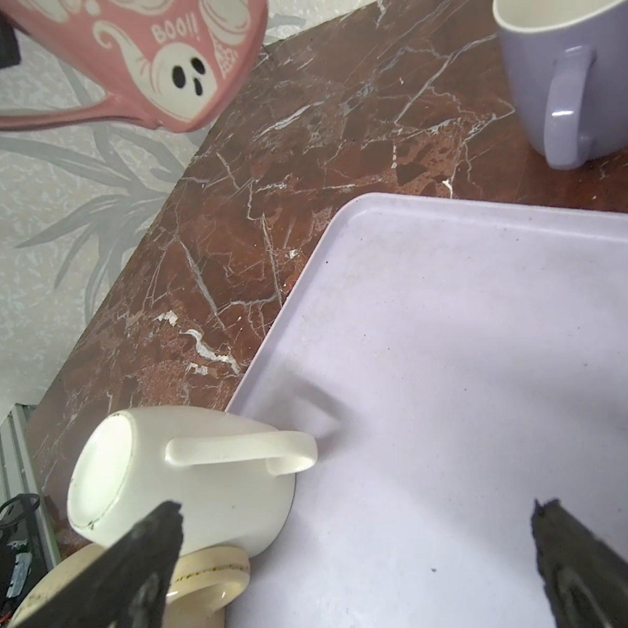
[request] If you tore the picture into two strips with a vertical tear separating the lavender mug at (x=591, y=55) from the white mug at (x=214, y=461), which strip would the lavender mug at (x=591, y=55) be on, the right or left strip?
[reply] right
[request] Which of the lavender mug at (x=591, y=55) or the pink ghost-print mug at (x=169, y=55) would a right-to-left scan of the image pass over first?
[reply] the lavender mug
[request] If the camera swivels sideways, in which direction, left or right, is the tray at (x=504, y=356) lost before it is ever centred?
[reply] left
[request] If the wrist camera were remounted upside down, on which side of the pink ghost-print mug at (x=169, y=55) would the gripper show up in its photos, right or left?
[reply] left
